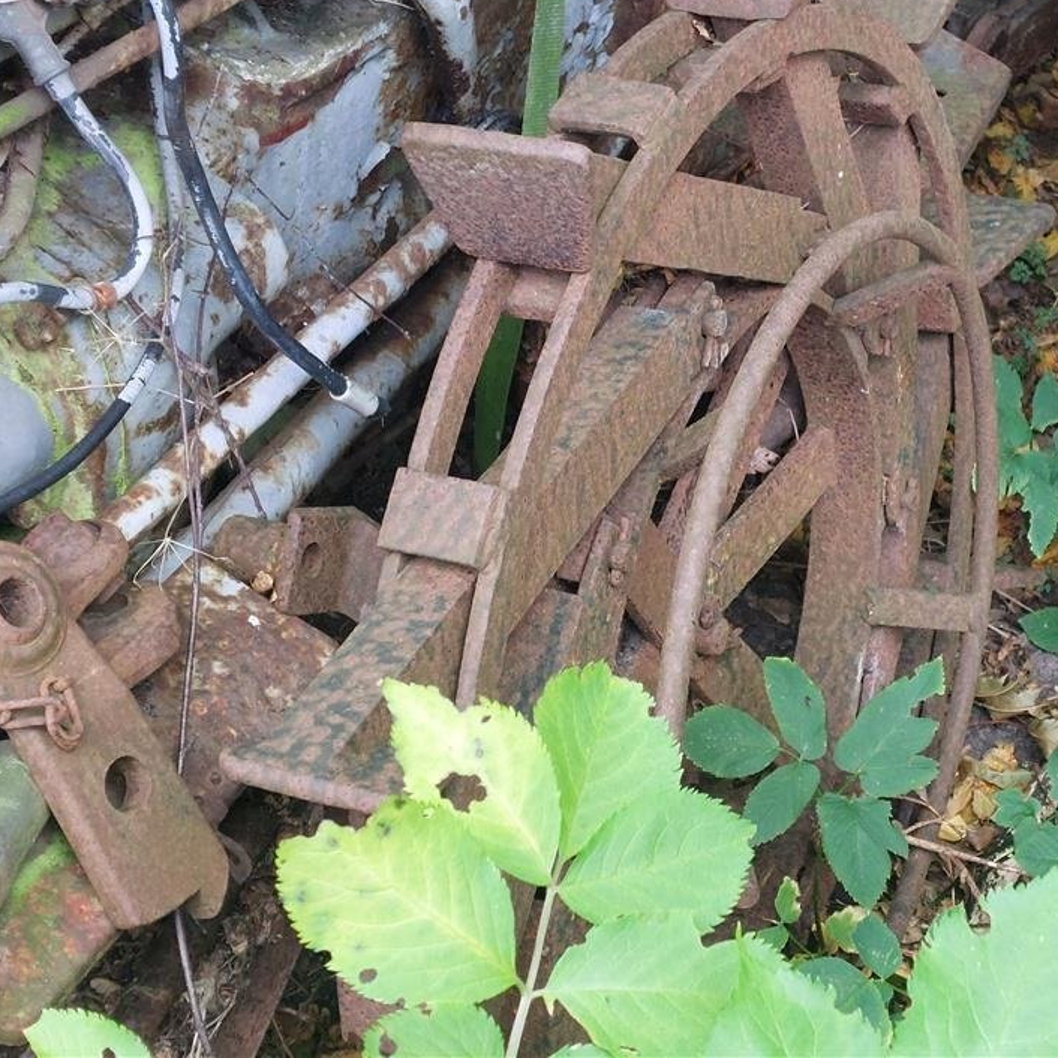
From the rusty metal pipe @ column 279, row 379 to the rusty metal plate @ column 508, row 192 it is 0.36 m.
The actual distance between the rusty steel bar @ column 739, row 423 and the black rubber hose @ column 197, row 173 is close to 0.50 m.
